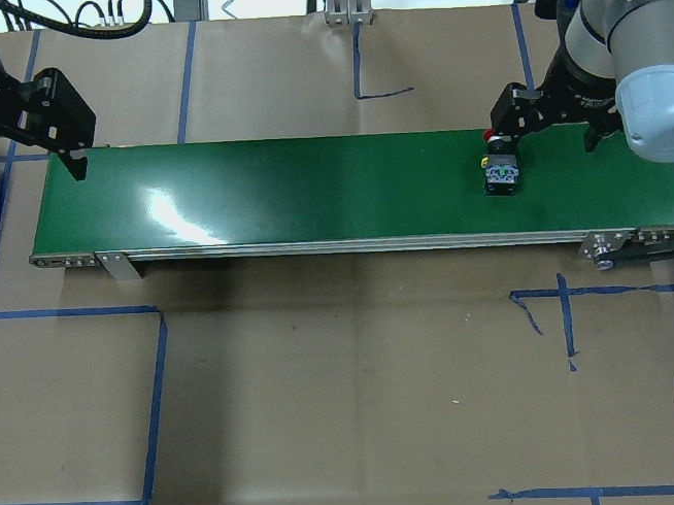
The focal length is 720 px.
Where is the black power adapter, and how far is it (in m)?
(191, 0), 1.210 m
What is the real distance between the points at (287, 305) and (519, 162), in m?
0.330
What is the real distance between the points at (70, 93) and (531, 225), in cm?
52.5
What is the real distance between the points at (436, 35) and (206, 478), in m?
0.700
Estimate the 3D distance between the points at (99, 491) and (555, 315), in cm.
56.5
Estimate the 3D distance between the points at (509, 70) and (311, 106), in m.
0.286
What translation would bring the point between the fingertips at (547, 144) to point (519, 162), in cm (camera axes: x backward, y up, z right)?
-4.6, -1.0, -2.0
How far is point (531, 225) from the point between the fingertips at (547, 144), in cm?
9.2
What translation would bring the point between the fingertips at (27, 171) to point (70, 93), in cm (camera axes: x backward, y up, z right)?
7.4, 4.1, 6.4
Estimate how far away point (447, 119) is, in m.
0.988
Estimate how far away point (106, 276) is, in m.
0.915
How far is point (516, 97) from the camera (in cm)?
71.3
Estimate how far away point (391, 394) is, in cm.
83.3
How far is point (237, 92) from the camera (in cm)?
103.6
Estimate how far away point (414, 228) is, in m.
0.841
